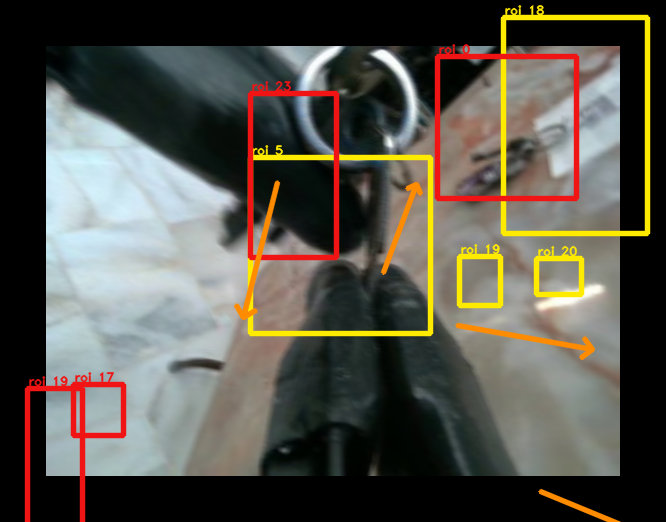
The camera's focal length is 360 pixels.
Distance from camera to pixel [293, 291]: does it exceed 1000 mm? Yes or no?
No.
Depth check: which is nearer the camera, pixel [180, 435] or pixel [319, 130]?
Pixel [319, 130] sits closer.
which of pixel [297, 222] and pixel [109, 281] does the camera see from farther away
Pixel [109, 281] is the farther one.
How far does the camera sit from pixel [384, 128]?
I'd say 87 mm.
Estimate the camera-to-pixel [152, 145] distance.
Looks like 80 mm.
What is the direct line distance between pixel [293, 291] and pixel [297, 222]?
531 mm
